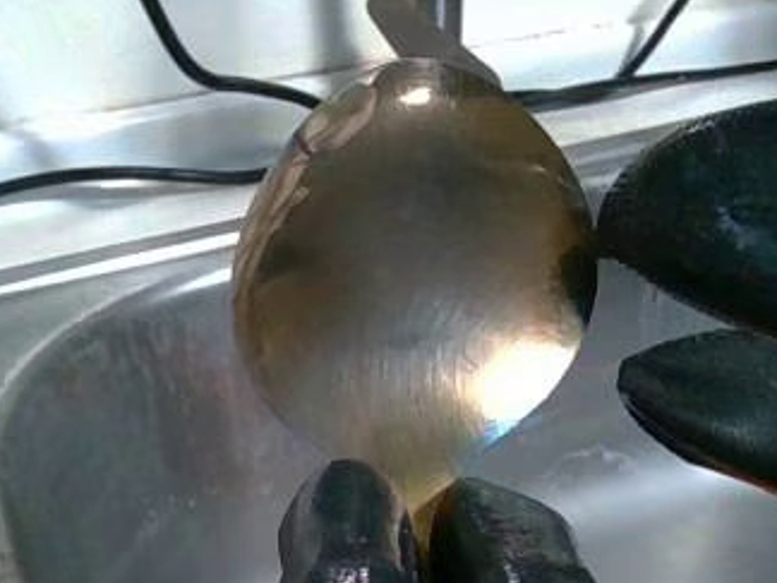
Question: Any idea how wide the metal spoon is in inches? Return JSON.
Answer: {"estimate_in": 1.9}

